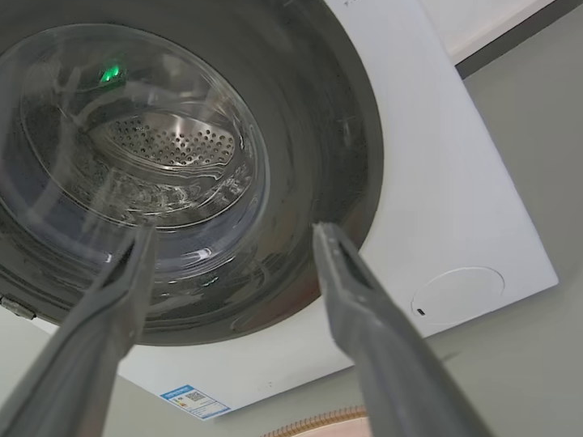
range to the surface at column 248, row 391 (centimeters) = 69.6
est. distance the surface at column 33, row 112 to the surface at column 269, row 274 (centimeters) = 31.2
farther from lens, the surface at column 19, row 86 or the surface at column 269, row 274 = surface at column 269, row 274
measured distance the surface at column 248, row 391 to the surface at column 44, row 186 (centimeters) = 47.9
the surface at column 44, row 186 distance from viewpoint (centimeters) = 43.7
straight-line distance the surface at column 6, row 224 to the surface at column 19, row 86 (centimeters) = 16.7
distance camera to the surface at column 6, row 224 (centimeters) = 42.1
